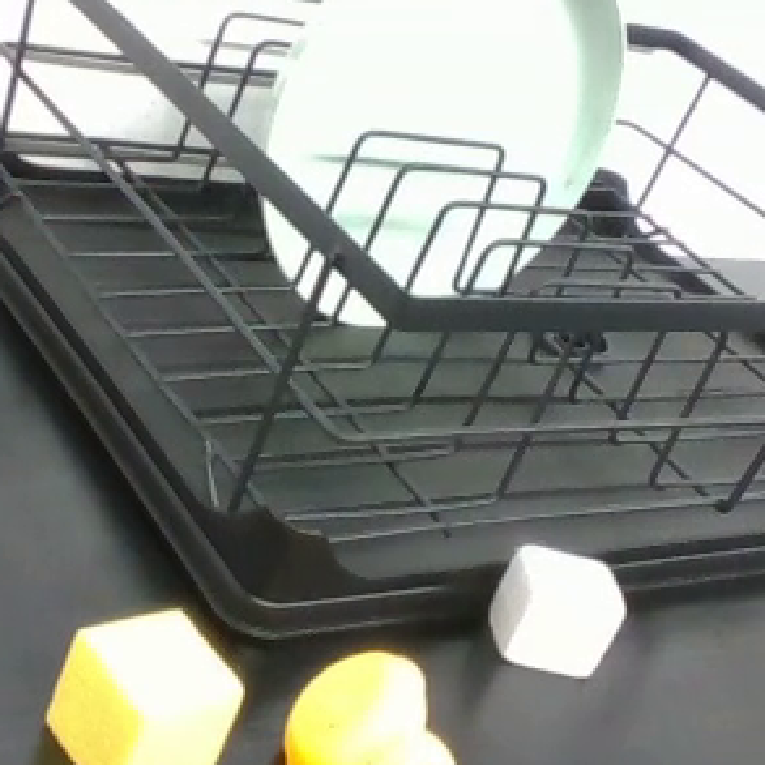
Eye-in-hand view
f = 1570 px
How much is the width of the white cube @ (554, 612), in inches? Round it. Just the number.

2

